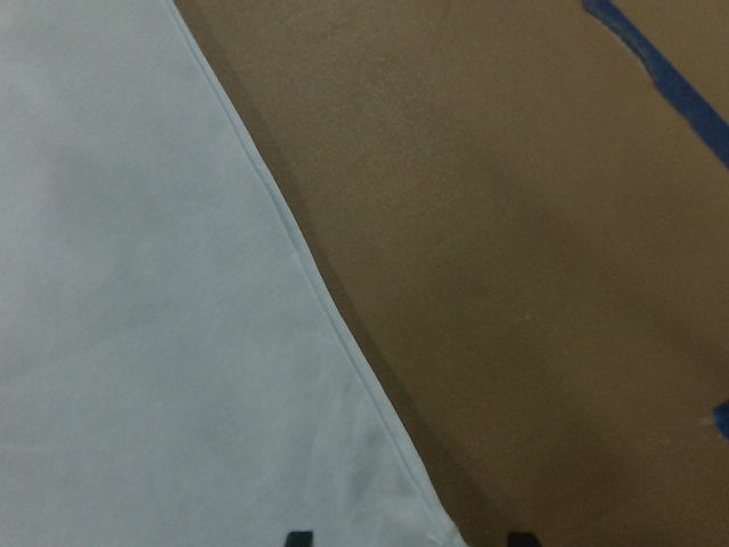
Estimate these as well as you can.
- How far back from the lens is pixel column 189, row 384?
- 18.7cm
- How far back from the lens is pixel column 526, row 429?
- 16.6cm
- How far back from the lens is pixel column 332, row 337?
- 18.3cm
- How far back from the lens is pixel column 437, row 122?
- 19.8cm
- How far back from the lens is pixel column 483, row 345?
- 17.5cm
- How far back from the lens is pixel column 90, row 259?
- 20.7cm
